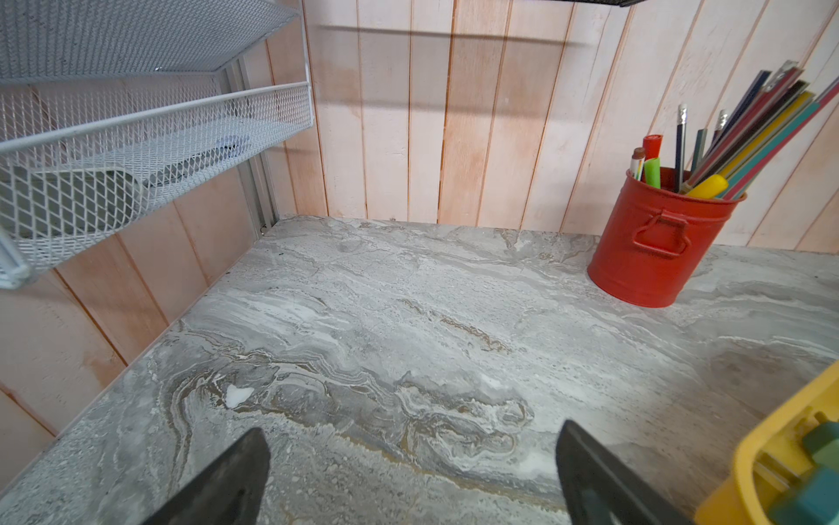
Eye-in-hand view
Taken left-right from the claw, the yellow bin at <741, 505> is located 5.4 inches to the right.
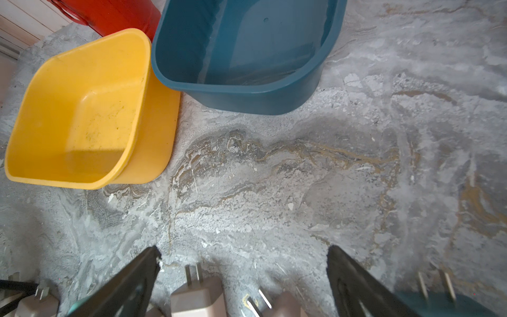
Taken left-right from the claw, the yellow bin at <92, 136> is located 9.9 inches to the left.
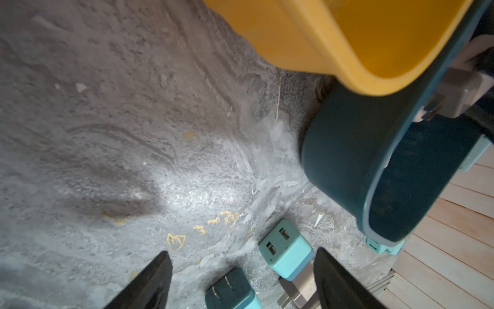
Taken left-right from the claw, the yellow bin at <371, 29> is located 2.8 inches to the right.
